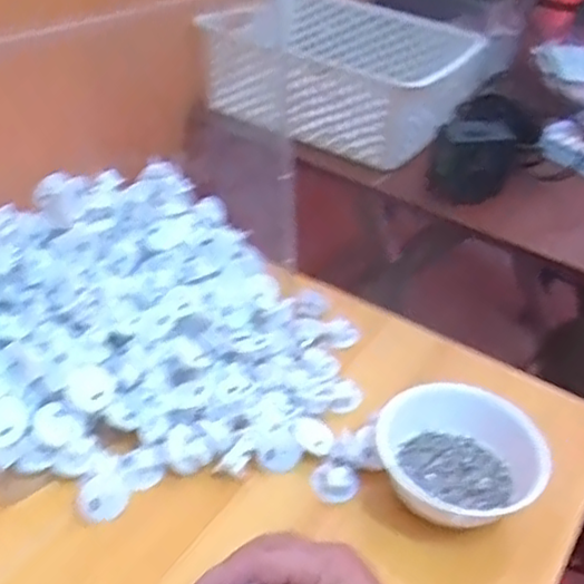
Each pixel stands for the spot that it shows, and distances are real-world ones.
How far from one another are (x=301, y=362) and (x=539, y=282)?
693 millimetres

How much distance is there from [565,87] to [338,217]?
0.348 meters

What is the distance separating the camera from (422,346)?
692 millimetres

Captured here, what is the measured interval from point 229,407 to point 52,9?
1940mm

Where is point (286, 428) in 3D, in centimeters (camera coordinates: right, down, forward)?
(-0.4, 10.2, 55.8)

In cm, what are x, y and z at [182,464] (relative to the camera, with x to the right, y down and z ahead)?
(-7.8, 12.3, 53.2)

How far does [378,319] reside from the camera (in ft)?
2.288

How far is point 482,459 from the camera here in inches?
22.12

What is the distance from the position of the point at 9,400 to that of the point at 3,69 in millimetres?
437

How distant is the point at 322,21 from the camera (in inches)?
40.03

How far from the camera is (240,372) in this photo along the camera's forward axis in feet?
1.959

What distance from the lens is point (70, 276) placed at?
559 mm

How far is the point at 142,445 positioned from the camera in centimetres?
54.2

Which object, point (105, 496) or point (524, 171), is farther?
point (524, 171)

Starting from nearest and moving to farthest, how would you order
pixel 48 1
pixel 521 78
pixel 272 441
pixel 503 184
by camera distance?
1. pixel 272 441
2. pixel 503 184
3. pixel 521 78
4. pixel 48 1

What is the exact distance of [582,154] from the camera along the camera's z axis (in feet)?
2.912

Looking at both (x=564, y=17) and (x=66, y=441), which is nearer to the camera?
(x=66, y=441)

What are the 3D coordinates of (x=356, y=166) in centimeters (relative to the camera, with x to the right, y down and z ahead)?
(7.5, -14.6, 88.1)

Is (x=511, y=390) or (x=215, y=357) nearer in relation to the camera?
(x=215, y=357)

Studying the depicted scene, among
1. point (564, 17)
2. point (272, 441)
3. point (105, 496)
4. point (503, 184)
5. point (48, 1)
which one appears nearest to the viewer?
point (105, 496)

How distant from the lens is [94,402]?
52.8 centimetres

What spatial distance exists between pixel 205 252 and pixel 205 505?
0.211m

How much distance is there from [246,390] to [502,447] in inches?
7.69
